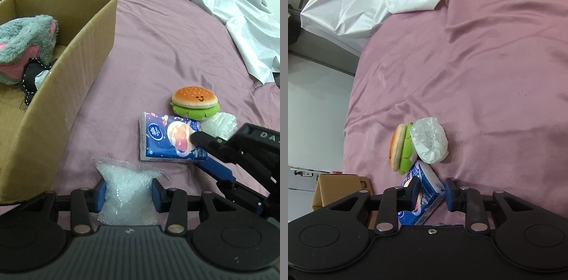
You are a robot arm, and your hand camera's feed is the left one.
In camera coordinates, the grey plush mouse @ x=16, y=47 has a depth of 3.7 in.
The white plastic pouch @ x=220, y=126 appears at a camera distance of 6.6 in.
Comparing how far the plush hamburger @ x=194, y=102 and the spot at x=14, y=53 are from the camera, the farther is the plush hamburger @ x=194, y=102.
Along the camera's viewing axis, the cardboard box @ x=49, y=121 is 3.3 in out.
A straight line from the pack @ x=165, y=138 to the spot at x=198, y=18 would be 15.2 in long.
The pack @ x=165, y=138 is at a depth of 6.1 in.
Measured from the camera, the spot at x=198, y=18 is 12.5 in away.
